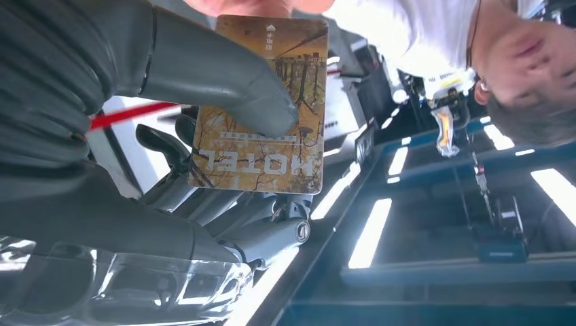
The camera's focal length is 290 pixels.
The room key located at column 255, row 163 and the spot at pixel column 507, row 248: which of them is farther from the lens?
spot at pixel column 507, row 248

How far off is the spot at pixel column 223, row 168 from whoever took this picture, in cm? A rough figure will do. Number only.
12

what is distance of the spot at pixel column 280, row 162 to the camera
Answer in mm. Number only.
119

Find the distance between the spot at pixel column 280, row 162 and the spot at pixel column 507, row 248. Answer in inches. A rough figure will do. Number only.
77

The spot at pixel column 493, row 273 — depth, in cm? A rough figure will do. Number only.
173

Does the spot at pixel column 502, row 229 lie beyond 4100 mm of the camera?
no

